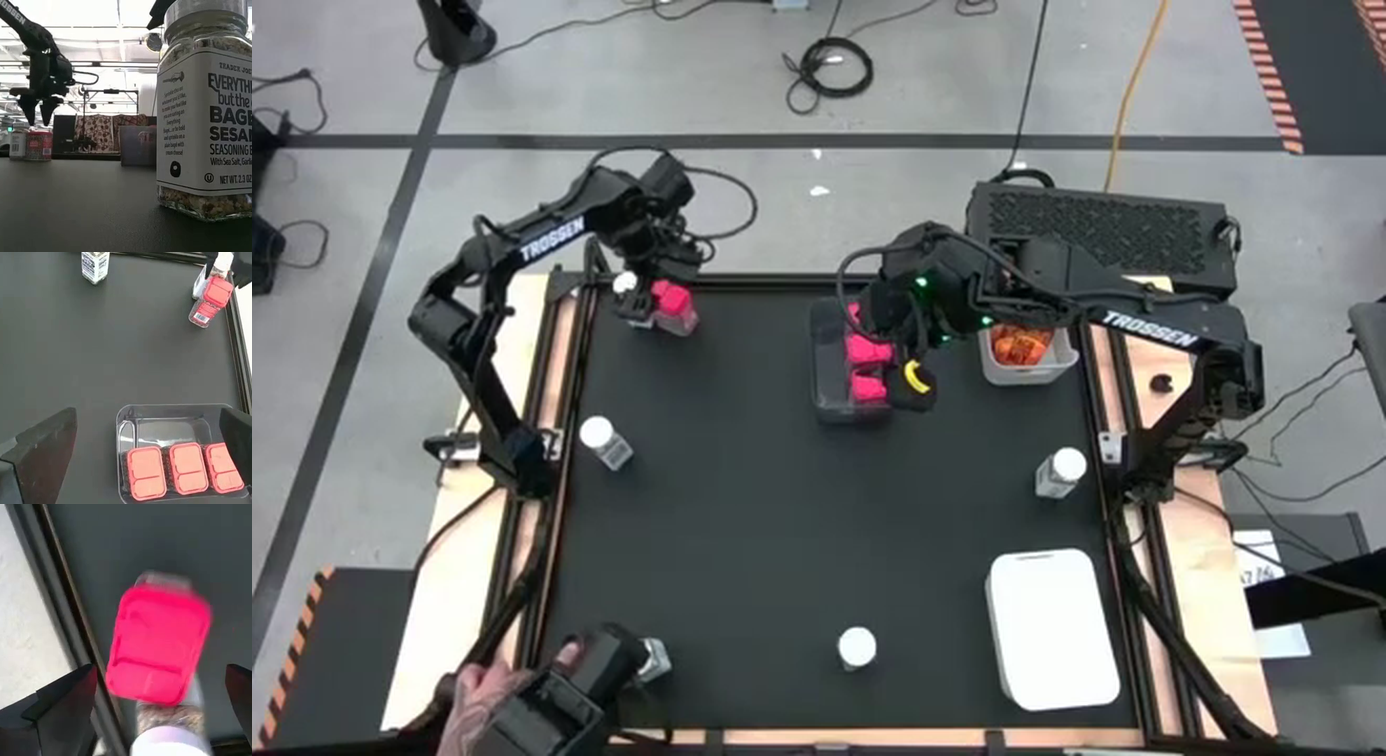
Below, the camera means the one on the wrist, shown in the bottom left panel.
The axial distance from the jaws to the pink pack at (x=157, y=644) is 14 mm.
